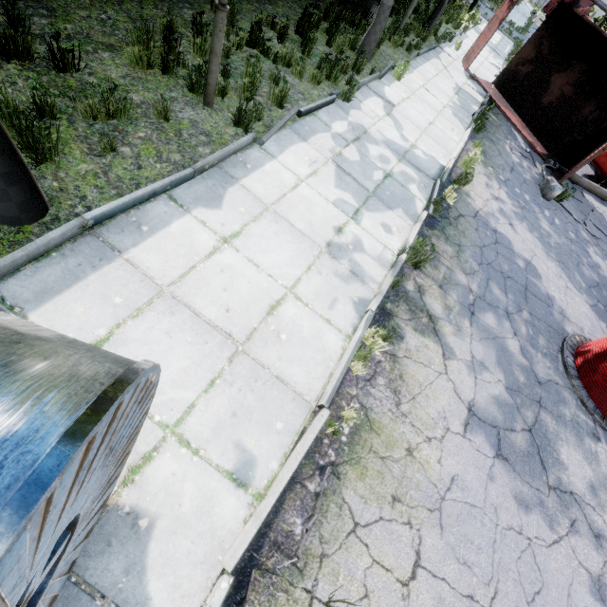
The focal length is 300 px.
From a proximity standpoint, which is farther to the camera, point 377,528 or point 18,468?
point 377,528

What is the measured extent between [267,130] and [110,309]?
412cm

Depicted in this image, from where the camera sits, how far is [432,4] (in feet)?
60.5

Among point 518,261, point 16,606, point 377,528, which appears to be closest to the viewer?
point 16,606

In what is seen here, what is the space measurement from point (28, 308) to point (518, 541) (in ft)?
18.2

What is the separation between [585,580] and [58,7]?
10.6 meters

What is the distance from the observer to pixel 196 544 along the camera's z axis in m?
2.33

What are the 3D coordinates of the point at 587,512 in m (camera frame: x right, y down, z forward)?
(3.77, 2.77, 4.02)

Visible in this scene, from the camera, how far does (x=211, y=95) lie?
481cm

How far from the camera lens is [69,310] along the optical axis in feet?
9.04

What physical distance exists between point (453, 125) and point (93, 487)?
11.6 m

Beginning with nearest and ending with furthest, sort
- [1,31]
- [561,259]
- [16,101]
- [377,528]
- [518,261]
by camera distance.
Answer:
[377,528]
[16,101]
[1,31]
[518,261]
[561,259]

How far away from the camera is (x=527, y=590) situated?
3.19 metres

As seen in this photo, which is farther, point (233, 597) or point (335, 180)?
point (335, 180)

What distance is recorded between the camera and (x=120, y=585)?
208 centimetres

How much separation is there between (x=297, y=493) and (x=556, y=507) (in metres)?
3.55

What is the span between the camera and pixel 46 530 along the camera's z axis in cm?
95

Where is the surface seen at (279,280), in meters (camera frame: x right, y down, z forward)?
(-0.31, -0.30, 3.86)

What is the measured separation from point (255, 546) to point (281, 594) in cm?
38

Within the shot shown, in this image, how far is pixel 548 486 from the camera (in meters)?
3.98

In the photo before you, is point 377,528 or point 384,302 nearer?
point 377,528

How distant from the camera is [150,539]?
2244 mm

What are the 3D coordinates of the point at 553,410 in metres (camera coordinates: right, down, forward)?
(3.91, 1.67, 4.75)
